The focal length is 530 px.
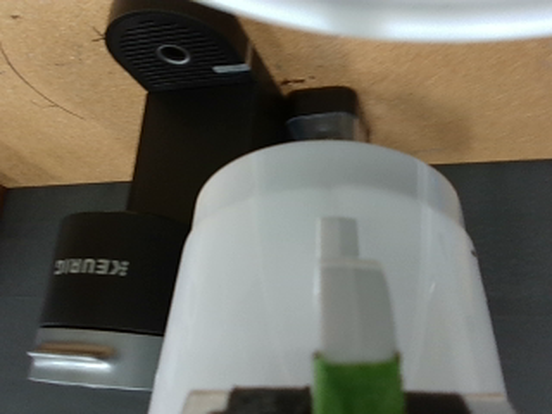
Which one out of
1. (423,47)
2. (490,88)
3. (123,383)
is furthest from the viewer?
(490,88)

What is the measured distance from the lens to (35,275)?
0.858 metres

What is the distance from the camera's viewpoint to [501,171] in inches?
26.67

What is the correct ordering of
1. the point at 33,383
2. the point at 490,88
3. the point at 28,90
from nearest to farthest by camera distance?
the point at 490,88, the point at 28,90, the point at 33,383

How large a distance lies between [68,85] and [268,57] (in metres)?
0.241

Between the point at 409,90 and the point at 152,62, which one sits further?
the point at 409,90

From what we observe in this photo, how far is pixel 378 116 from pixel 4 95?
17.39 inches

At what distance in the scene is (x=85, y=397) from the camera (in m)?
0.743

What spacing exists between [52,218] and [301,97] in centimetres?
54.7

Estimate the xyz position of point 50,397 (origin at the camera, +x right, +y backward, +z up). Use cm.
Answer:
(-33.5, -76.1, -27.5)

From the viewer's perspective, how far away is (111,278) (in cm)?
34.4

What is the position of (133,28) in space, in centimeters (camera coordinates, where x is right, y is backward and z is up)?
(-12.5, -43.8, 14.7)

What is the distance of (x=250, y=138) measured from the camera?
0.478m

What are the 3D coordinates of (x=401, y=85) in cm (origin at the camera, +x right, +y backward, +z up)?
(11.7, -53.5, 12.2)

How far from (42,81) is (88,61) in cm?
8.4

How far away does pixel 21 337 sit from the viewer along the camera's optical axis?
821mm

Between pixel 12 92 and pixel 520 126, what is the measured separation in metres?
0.581

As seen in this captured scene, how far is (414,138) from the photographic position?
640mm

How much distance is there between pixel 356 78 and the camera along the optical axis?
530 millimetres

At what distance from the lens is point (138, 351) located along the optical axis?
0.333 metres

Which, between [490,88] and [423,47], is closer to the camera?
[423,47]

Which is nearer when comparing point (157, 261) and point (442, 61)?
point (157, 261)

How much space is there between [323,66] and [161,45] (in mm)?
155
